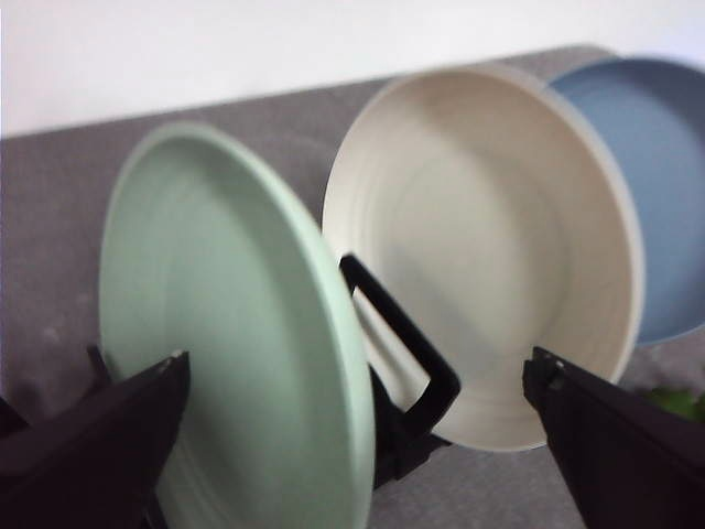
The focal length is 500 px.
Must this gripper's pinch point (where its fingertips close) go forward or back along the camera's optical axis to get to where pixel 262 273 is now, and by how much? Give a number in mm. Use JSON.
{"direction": "forward", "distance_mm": 74}

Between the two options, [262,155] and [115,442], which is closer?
[115,442]

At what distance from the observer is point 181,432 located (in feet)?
0.838

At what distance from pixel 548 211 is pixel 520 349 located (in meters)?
0.073

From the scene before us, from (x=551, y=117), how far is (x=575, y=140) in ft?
0.048

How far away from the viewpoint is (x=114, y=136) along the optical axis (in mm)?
490

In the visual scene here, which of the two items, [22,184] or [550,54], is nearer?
[22,184]

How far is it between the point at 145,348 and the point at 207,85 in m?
0.374

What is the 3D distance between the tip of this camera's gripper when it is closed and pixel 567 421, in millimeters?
54

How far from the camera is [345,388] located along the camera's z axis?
147 millimetres

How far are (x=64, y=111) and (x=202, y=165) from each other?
351 mm

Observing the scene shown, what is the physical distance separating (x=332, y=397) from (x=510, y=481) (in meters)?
0.100

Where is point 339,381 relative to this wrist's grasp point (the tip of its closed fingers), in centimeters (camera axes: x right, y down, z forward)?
(-0.6, 0.8, 1.8)

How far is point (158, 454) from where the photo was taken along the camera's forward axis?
0.095 metres

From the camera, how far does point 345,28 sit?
1.935 ft

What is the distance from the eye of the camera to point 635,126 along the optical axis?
36.1 centimetres

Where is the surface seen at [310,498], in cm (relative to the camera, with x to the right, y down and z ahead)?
(-1.7, 7.8, 16.8)

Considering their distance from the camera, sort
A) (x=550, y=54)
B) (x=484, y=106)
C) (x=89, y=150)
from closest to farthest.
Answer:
(x=484, y=106) → (x=89, y=150) → (x=550, y=54)

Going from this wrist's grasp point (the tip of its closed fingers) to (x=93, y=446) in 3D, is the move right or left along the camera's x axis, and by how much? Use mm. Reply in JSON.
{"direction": "left", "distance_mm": 39}

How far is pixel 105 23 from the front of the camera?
0.442 m

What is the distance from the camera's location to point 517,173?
0.247m

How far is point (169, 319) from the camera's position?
0.839ft

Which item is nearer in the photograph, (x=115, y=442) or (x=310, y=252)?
(x=115, y=442)

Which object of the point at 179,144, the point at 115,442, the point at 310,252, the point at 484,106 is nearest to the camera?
the point at 115,442

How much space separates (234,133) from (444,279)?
0.327 metres

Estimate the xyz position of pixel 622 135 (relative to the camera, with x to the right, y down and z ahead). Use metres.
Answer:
(0.191, -0.095, 0.367)

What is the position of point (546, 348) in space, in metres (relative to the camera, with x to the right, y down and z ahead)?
(0.090, 0.040, 0.243)
